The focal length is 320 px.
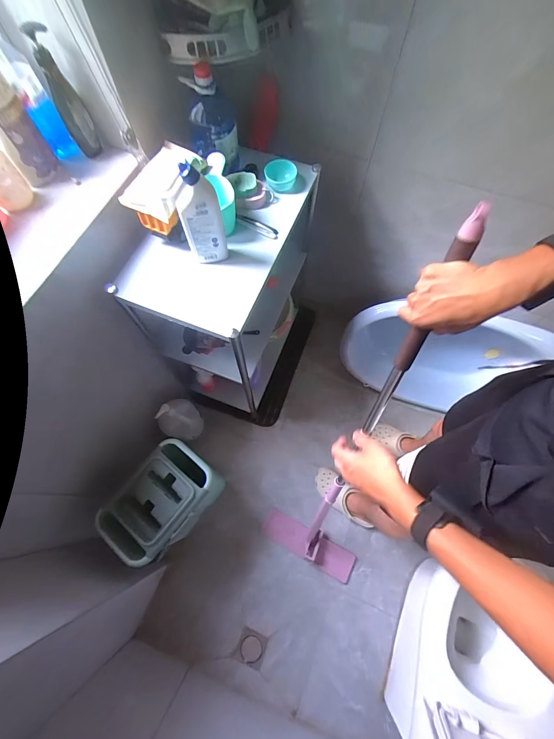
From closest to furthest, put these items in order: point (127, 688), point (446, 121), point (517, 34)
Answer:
point (517, 34)
point (446, 121)
point (127, 688)

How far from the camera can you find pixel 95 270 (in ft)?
2.499

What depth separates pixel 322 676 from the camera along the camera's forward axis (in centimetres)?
111.6

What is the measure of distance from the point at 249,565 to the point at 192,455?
56.5cm

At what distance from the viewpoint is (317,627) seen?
1.169 metres

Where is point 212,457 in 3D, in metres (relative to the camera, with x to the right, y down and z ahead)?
(-0.275, 0.375, 1.369)

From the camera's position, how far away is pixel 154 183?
0.685m

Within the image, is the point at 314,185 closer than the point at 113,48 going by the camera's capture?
No

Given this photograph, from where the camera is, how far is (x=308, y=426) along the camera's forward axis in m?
1.452

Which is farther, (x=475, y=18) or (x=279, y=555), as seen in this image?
(x=279, y=555)

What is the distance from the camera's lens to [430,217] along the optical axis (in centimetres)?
106.1

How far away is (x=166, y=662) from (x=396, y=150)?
1738 millimetres

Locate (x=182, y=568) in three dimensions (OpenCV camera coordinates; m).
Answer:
(-0.353, 0.747, 1.199)

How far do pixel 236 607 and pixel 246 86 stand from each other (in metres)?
1.637

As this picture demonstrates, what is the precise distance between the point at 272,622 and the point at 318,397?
88.3 centimetres

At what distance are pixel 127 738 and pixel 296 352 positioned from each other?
4.297ft

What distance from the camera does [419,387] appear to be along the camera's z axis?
4.796 feet

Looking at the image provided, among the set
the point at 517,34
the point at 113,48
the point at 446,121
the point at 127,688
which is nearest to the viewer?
the point at 517,34

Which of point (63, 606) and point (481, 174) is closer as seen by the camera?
point (63, 606)

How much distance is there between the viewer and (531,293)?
360mm

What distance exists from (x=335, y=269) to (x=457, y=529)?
1129mm

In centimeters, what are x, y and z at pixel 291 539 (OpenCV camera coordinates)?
(5.6, 67.5, 126.7)

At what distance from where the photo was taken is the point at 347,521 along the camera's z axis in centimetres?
126.6
